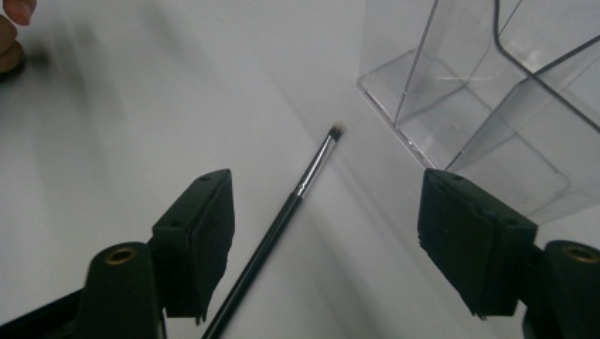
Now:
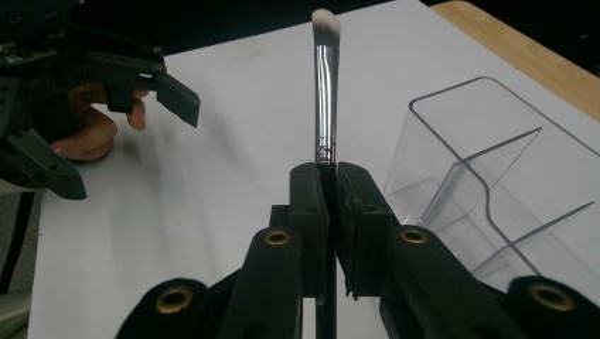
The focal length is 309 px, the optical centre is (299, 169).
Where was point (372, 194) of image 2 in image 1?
on the gripper
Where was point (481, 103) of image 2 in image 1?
out of view
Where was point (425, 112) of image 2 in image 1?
out of view
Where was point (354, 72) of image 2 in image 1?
out of view
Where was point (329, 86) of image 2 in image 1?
out of view
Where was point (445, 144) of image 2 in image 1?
out of view
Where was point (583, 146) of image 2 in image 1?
out of view
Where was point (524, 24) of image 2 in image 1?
out of view
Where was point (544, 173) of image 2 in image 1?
out of view
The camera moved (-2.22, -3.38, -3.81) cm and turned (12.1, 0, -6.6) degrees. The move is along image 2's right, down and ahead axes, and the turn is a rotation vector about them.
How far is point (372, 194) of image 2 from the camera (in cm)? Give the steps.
In image 1: it moves with the camera, so can't triangulate
Depth ≈ 7.8 cm
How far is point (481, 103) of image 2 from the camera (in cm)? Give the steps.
In image 1: out of view, so can't triangulate
Depth ≈ 18.7 cm
